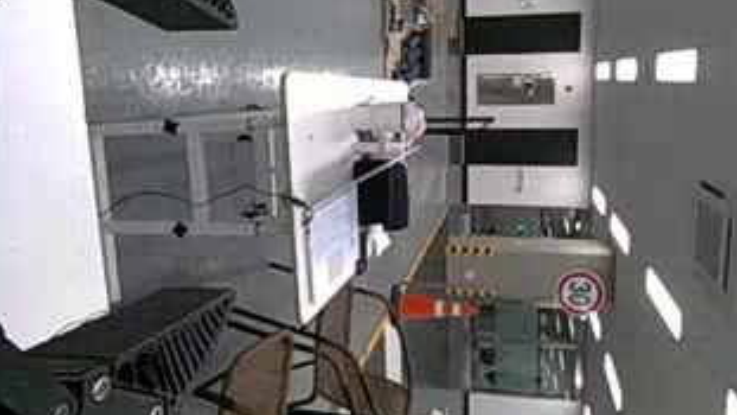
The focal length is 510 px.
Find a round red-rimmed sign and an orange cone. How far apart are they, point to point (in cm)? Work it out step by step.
Round red-rimmed sign: pixel (581, 292), depth ≈ 506.8 cm
Orange cone: pixel (423, 309), depth ≈ 488.4 cm
Gap in the image plane ≈ 157.7 cm
Depth gap = 506.8 - 488.4 = 18.4 cm
Distance = √(gap in the image plane² + depth gap²) = √(157.7² + 18.4²) = 158.8 cm
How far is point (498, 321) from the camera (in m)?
10.970
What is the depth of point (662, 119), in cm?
522.6
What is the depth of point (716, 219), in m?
3.812
